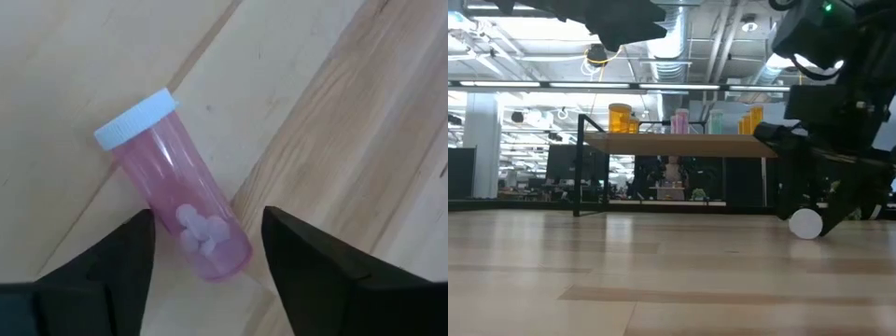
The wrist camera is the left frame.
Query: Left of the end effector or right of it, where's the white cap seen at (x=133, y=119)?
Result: left
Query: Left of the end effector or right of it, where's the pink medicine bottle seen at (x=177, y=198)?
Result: left
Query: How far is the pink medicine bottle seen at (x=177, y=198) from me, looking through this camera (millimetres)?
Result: 96
